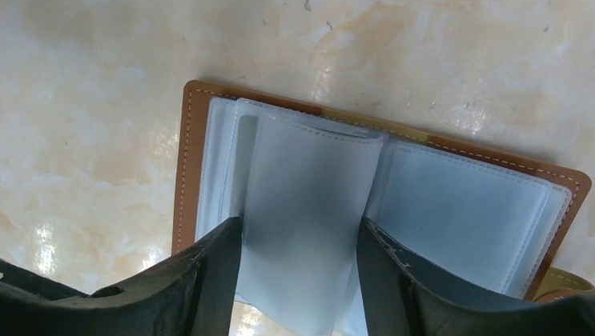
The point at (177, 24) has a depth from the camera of 145 mm.
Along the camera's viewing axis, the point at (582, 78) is 124 mm out.
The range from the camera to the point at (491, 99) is 131 mm.
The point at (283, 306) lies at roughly 145 mm from the camera.
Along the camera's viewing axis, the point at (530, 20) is 122 mm out.
